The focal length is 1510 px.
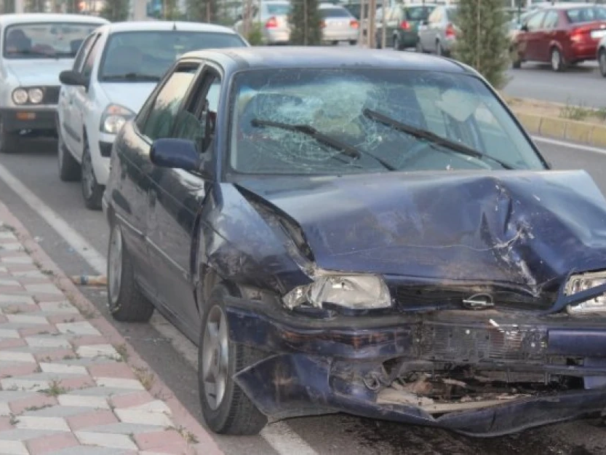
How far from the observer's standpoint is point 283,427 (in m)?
5.93

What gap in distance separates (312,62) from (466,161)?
0.88 meters

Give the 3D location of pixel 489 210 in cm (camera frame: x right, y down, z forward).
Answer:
(68, -6, 551)

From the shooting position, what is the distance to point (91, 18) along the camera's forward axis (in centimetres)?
1742

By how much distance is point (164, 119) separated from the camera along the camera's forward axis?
757 cm

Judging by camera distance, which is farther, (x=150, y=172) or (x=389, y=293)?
(x=150, y=172)

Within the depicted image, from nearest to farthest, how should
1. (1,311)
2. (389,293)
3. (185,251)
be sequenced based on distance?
1. (389,293)
2. (185,251)
3. (1,311)

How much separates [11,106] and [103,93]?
359 cm

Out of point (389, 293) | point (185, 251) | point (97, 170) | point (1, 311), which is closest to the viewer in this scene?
point (389, 293)

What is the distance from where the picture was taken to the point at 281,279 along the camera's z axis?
5324 millimetres

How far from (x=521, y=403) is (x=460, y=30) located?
1900 cm

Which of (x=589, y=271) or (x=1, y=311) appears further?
(x=1, y=311)

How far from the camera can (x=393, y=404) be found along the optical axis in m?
5.16

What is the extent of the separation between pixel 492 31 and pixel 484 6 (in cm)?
42

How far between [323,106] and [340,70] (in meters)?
0.27

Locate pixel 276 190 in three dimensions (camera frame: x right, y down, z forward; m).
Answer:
(-0.10, -0.15, 5.97)

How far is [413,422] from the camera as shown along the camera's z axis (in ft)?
16.9

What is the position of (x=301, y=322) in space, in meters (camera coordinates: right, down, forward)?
(0.00, 0.33, 5.15)

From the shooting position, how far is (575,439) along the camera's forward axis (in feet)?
19.2

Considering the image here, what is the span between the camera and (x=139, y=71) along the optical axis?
13.0m

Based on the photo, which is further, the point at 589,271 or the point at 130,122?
the point at 130,122

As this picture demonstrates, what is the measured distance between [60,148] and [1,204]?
2209 mm

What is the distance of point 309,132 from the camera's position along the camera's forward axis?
6.49 metres
